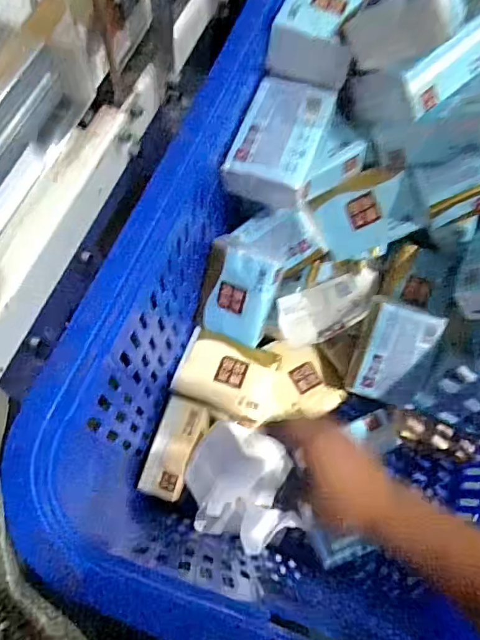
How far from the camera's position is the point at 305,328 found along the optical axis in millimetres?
592

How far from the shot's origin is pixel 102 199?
0.467 m

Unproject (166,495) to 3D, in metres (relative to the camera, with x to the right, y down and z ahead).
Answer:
(-0.086, 0.204, 0.556)

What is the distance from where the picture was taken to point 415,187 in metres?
0.534

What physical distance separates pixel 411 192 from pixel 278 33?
0.221 metres

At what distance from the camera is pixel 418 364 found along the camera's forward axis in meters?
0.587

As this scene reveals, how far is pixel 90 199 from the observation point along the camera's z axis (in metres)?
0.446

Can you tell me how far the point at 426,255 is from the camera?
596mm

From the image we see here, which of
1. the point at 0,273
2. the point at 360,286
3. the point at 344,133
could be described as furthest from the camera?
the point at 360,286

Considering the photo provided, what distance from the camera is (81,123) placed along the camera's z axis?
44.0cm

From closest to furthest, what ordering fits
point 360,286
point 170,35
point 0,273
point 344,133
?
point 0,273
point 170,35
point 344,133
point 360,286

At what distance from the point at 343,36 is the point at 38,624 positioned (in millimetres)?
547

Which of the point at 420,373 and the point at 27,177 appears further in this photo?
the point at 420,373

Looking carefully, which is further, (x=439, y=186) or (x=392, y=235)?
(x=392, y=235)

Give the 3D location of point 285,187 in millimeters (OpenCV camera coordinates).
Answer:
(47, -135, 488)

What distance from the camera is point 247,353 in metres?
0.598

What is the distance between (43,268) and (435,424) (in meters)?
0.509

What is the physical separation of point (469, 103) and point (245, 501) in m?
0.493

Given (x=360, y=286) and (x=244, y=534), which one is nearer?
(x=244, y=534)

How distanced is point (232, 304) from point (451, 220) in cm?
26.6

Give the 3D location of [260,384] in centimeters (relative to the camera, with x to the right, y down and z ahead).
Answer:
(2.6, 8.0, 59.2)

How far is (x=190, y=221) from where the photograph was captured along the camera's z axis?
1.559 ft

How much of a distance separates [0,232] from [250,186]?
245mm
